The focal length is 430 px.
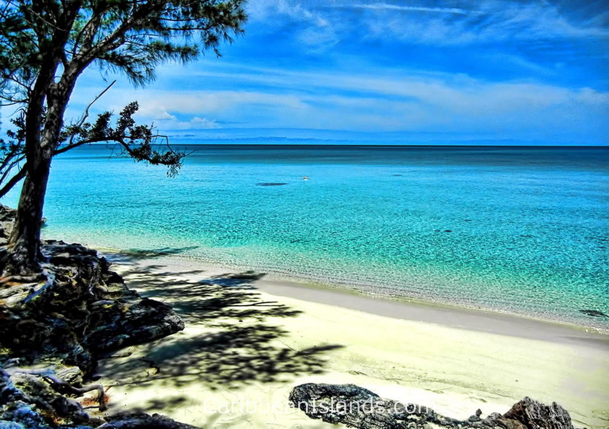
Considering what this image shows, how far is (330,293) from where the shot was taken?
370 inches

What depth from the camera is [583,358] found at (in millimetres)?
6227

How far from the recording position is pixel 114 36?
6488 mm

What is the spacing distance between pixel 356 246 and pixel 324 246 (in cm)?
106

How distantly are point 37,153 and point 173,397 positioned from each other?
12.2 feet

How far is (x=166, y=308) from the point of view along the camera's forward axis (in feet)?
21.7

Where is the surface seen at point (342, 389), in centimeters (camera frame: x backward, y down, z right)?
(-443, 180, 39)

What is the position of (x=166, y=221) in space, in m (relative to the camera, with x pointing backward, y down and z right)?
(-19.03, 0.32, -6.12)

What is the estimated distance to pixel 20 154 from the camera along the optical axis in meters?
7.34

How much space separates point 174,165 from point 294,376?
471 centimetres

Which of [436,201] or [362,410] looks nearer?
[362,410]

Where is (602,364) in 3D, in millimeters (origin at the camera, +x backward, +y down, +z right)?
(-6004, 2089, 4149)

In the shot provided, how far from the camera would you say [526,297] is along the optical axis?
361 inches

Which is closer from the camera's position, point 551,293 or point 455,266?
point 551,293

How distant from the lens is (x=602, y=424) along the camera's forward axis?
437 centimetres

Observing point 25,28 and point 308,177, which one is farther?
point 308,177

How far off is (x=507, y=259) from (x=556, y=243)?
3687 millimetres

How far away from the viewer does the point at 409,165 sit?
65.1 metres

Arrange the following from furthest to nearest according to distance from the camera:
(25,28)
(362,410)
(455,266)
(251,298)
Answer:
1. (455,266)
2. (251,298)
3. (25,28)
4. (362,410)

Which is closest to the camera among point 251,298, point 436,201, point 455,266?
point 251,298

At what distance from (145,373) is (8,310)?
1609 mm

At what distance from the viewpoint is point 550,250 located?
44.9ft

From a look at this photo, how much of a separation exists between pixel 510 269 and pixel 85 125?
414 inches
